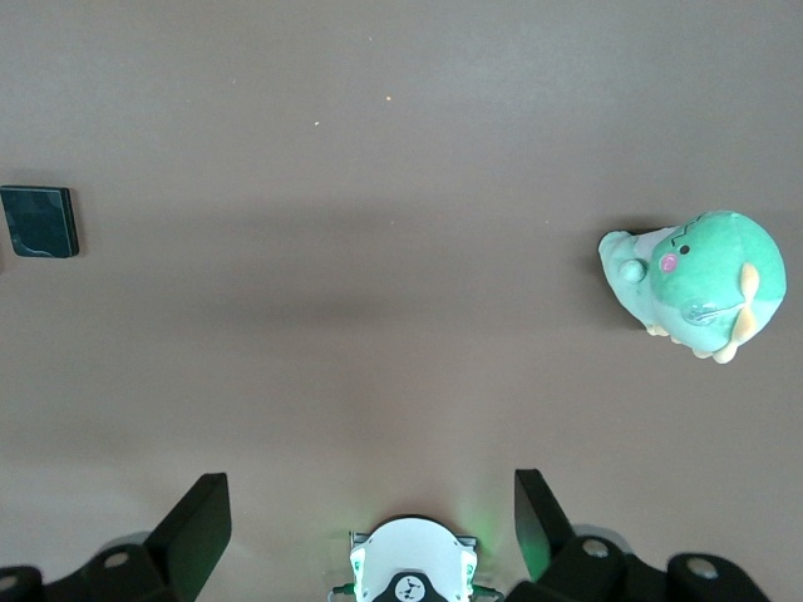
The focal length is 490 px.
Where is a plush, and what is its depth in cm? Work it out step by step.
Position in the image: (704, 281)
Edge pixels: (684, 225), (711, 356)
Size in the image = sqrt((711 - 684)^2 + (356 - 225)^2) = 134 px
Physical size: about 12.0 cm
Distance = focal length * physical size / size in the image = 490 * 12.0 / 134 = 43.9 cm
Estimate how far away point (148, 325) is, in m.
0.625
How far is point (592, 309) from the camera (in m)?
0.589
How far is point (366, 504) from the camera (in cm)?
70.3
